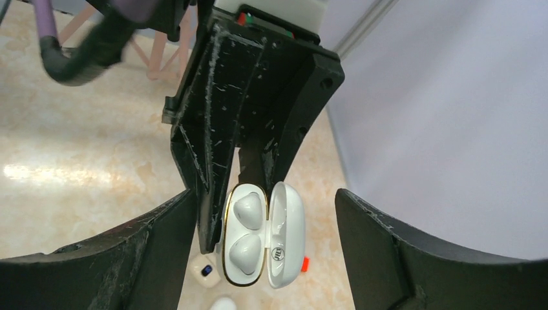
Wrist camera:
From where the picture was taken, pixel (303,285) is about 520 millimeters away.
The z-distance from the camera to pixel (210,216) is 153 millimeters.
The depth of pixel (470,165) is 489 millimeters.
The photo places pixel (314,106) at a depth of 158 millimeters.
Of pixel (117,108) and pixel (365,273), the one nearer the lens is pixel (365,273).
